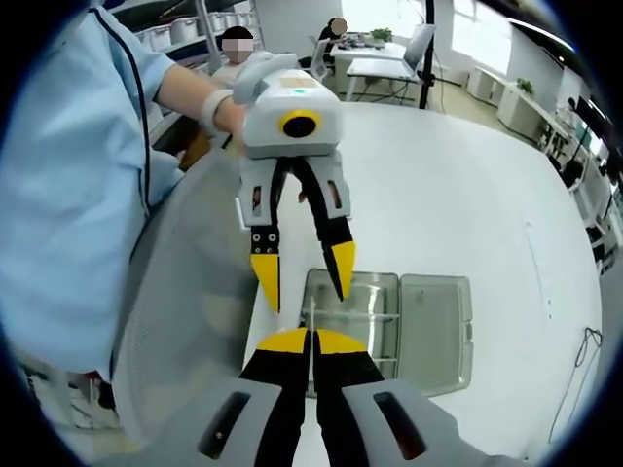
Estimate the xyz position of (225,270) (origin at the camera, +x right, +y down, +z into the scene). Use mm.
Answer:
(-133, 51, 293)

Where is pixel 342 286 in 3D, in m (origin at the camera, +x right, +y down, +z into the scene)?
(0.024, 0.040, 0.164)

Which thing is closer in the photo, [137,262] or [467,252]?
[137,262]

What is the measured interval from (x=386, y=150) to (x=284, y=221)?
0.296m

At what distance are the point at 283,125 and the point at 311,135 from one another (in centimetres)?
2.2

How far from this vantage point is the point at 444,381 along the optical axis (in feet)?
0.566

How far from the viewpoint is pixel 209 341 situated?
25.4cm

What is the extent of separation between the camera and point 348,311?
0.869ft

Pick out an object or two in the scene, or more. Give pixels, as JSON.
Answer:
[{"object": "light blue shirt", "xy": [68, 194]}]

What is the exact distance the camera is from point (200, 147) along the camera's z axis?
1.496m

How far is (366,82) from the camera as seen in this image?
1.965 metres

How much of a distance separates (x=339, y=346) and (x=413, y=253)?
259 millimetres

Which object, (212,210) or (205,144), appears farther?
(205,144)

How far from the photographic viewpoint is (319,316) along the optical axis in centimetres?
26.6

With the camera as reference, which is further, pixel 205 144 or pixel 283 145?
pixel 205 144

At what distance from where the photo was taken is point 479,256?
274mm

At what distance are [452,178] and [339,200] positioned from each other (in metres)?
0.367

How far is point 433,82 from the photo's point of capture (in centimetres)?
56.3
